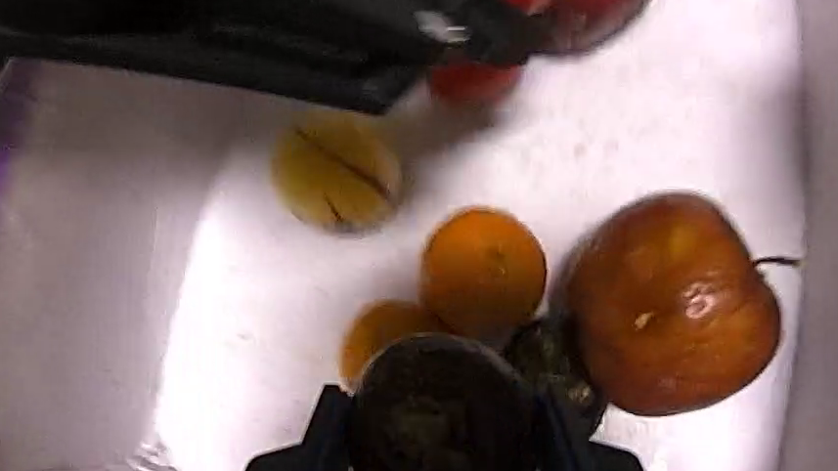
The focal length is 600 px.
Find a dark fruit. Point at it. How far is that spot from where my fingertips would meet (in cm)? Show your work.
Where the fingertips would meet: pixel (452, 423), depth ≈ 12.9 cm
Dark fruit: pixel (444, 443), depth ≈ 10.1 cm
Ahead = object depth - fingertip depth = 10.1 - 12.9 = -2.8 cm
Right of the fingertips ≈ -0.2 cm
Down from the fingertips ≈ -0.4 cm
Total distance = √(ahead² + right² + down²) = √((-2.8)² + (-0.2)² + (-0.4)²) = 2.8 cm
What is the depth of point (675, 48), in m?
0.21
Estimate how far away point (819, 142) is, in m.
0.19
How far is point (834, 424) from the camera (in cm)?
15.9
